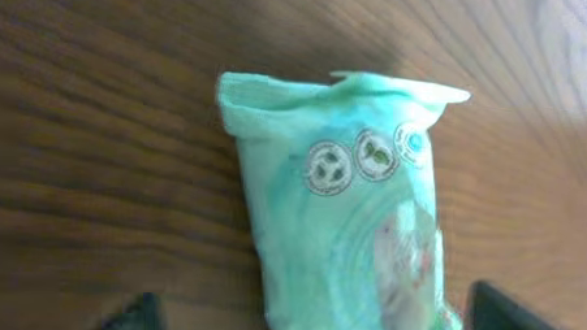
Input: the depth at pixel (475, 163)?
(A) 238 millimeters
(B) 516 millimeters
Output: A
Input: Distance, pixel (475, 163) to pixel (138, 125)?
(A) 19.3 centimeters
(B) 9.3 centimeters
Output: A
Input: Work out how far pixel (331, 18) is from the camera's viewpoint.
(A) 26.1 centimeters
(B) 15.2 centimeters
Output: B
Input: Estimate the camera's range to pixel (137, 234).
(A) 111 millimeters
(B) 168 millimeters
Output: A
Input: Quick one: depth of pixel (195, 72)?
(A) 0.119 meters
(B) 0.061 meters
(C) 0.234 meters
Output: A
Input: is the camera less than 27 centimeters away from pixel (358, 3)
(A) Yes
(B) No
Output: A
